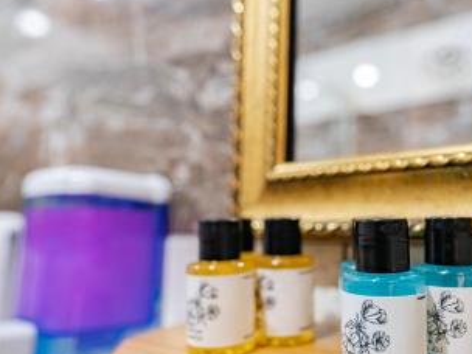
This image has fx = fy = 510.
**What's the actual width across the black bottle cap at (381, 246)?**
Roughly 2.3 cm

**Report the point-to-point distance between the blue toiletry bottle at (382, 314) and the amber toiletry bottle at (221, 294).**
Roughly 8.3 cm

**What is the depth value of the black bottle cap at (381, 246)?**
Roughly 19.7 cm

